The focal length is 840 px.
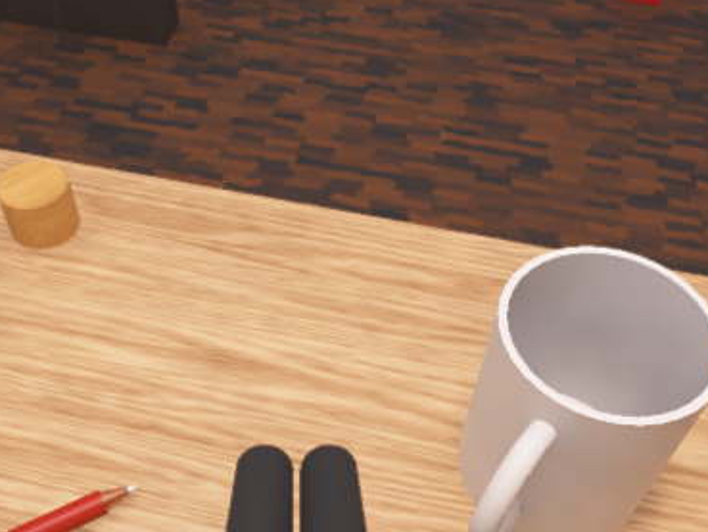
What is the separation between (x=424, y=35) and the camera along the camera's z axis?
6.612ft

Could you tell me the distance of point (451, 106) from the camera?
1835 millimetres

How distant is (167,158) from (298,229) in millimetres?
1271

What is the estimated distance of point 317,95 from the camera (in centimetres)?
184.1

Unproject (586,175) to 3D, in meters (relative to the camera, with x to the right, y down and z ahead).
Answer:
(0.465, -0.179, 1.702)

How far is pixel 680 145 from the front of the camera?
178.2cm

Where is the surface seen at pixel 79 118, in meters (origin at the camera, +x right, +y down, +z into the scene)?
(-0.573, -0.308, 1.750)

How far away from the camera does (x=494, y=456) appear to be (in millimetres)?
328

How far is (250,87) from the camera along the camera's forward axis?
1848 millimetres

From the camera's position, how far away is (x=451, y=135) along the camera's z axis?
69.63 inches

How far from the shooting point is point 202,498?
0.355m
